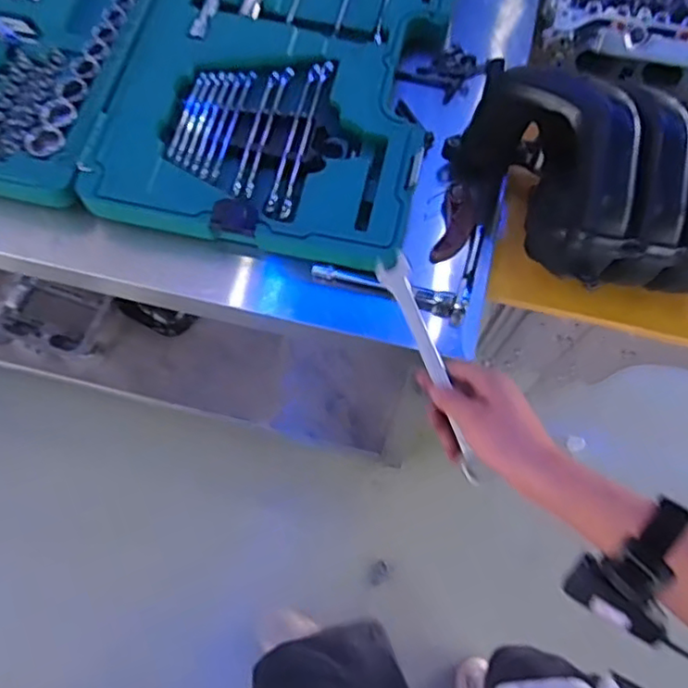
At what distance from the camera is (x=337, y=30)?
0.825 m

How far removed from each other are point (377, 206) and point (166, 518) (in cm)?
144.0

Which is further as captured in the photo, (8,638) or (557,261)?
(8,638)

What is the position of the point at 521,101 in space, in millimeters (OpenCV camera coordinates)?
(193, -263, 678)

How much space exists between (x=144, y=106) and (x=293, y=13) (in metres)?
0.235

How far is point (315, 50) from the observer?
802mm

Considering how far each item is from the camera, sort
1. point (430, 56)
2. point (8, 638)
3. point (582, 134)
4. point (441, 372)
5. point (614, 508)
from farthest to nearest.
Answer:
point (8, 638)
point (430, 56)
point (582, 134)
point (441, 372)
point (614, 508)

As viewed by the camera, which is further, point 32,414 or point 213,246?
point 32,414

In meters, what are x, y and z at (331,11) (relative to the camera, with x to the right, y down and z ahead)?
(-0.015, -0.436, 0.831)

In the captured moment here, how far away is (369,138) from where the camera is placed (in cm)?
77.1

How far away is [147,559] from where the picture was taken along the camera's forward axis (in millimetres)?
1837

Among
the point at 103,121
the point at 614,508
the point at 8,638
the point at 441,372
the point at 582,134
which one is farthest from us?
the point at 8,638

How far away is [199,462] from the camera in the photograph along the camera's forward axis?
189.6 centimetres

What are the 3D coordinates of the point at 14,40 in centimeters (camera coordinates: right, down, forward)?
(-40.5, -37.5, 79.6)

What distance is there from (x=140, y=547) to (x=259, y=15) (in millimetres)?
1518

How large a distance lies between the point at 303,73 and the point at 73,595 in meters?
1.562

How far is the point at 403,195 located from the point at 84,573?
1552 mm

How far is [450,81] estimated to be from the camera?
83.0 centimetres

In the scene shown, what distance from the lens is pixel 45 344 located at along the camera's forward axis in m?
1.358

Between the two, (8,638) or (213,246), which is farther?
(8,638)

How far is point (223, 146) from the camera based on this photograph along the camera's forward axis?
0.761 m

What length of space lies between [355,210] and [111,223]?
0.297 meters

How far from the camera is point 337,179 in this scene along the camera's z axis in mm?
739
